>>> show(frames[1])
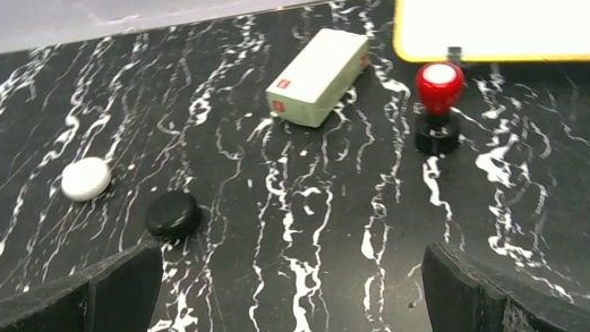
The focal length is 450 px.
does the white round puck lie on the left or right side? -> left
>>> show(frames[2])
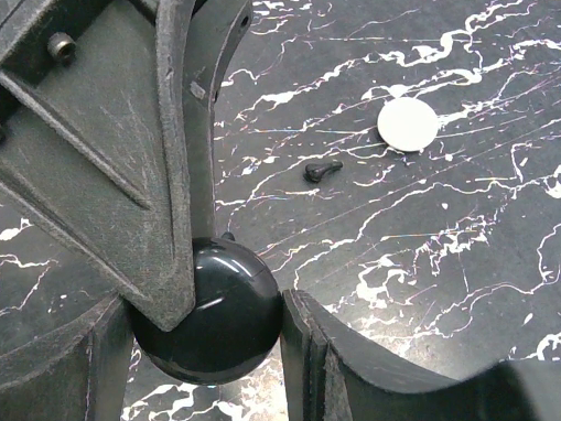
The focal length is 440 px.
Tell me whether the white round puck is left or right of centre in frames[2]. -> right
